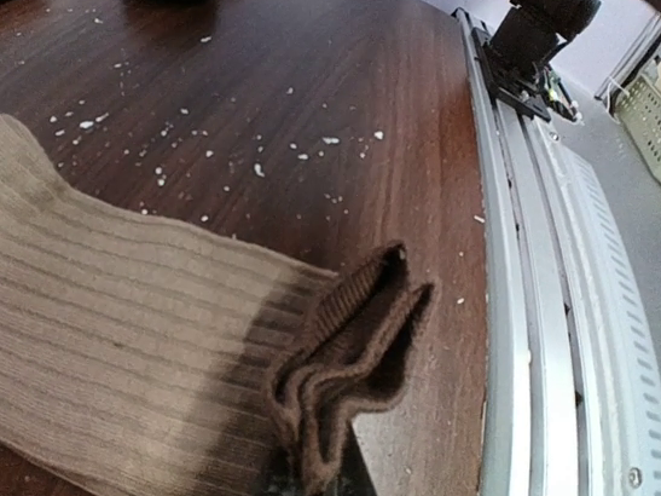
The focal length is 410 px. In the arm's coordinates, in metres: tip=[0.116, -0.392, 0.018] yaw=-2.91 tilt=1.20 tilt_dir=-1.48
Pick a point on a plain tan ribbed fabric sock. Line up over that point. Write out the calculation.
Plain tan ribbed fabric sock: at (108, 338)
Going straight down, the gripper lands at: (314, 433)
Gap right in the image ≈ -0.057 m
Gap up in the image ≈ 0.019 m
Image right, in the arm's axes = (cos(yaw), sin(yaw)) = (cos(-2.91), sin(-2.91)) = (-0.973, -0.230)
Image up, in the arm's axes = (-sin(yaw), cos(yaw)) = (0.230, -0.973)
Move = gap right × image right + gap up × image up = -0.057 × (-0.973, -0.230) + 0.019 × (0.230, -0.973) = (0.060, -0.005) m
Goal = tip + move = (0.116, -0.392) + (0.060, -0.005) = (0.176, -0.397) m
Distance to move = √(0.060² + (-0.005)²) = 0.060 m
Lined up already (within 0.02 m)? 0.060 ≥ 0.02, so no
